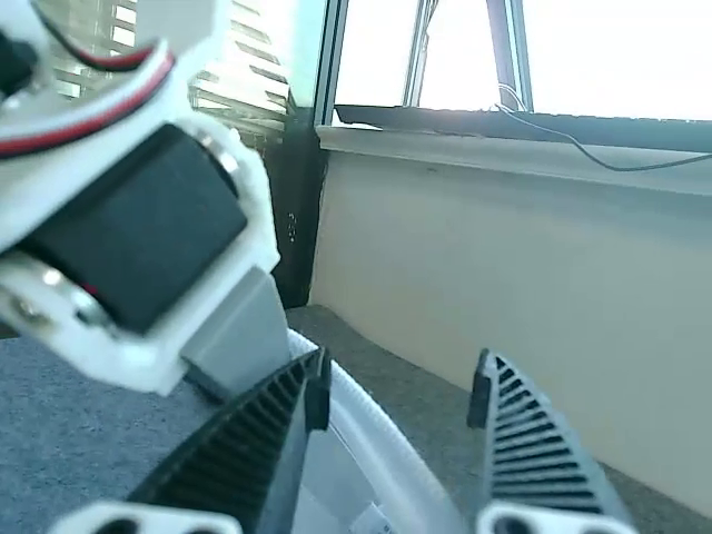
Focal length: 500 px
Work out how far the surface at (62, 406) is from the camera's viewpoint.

39.6 cm

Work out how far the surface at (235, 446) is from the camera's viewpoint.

9.2 cm

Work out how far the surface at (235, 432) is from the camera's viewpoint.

9.5 cm

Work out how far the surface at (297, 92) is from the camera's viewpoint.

73.0 cm

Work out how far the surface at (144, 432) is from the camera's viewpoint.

38.3 cm

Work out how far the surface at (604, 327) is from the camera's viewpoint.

46.0 cm

